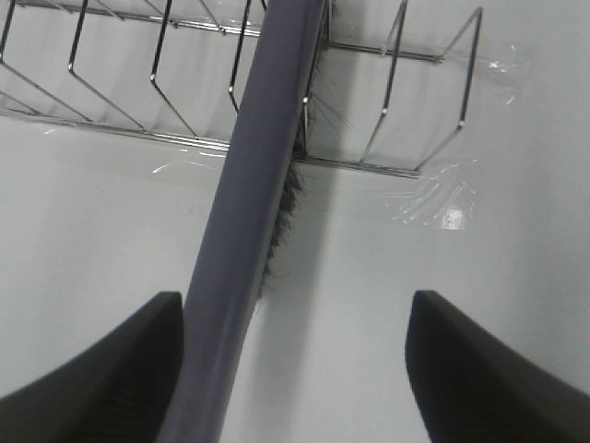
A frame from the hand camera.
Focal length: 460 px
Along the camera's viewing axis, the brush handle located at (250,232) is 0.214 meters out.
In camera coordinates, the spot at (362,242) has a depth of 0.307 meters.
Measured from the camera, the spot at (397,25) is 0.312 meters away.
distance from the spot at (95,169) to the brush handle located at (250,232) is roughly 0.159 meters
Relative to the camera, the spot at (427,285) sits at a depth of 0.304 meters.
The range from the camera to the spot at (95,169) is 0.316 meters.
